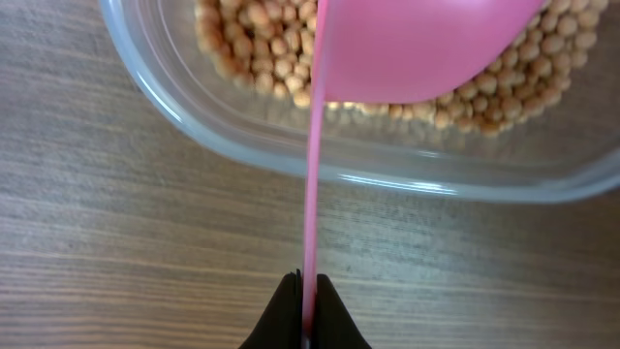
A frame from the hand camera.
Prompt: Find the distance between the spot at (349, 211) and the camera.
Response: 179 millimetres.

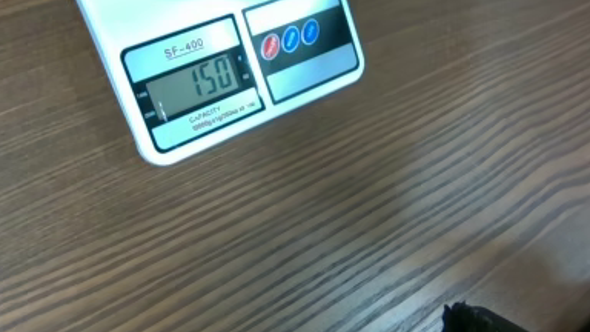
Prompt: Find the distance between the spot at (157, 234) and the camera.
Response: 258 millimetres.

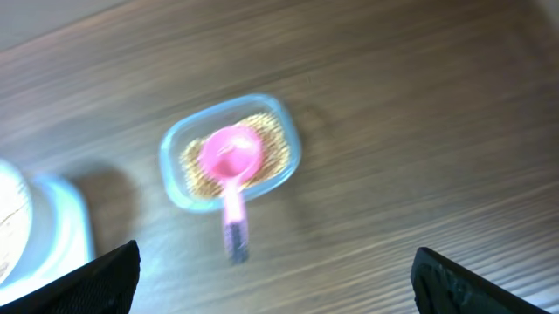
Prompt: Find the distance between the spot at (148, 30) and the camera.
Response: 477 millimetres.

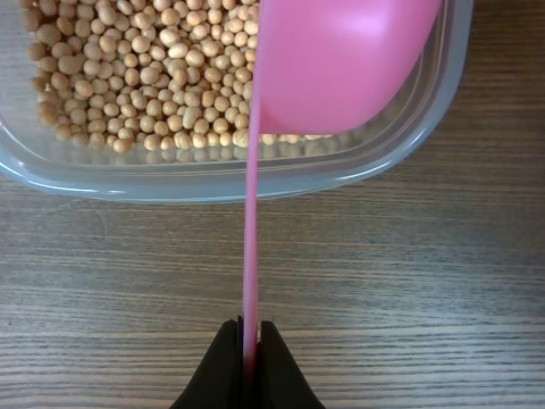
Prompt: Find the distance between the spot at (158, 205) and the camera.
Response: 194 millimetres.

